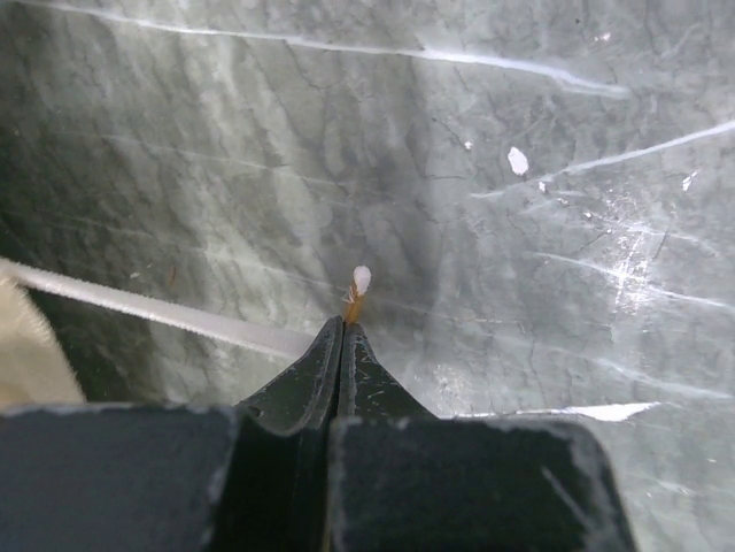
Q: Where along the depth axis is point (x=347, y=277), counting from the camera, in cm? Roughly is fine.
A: Roughly 16 cm
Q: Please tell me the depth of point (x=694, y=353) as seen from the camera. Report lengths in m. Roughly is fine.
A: Roughly 0.14 m
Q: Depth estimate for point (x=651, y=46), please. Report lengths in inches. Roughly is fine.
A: Roughly 5 in
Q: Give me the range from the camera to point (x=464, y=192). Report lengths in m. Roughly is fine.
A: Roughly 0.14 m
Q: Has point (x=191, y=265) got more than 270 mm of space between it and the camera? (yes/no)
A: No
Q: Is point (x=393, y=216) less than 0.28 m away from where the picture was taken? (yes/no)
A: Yes
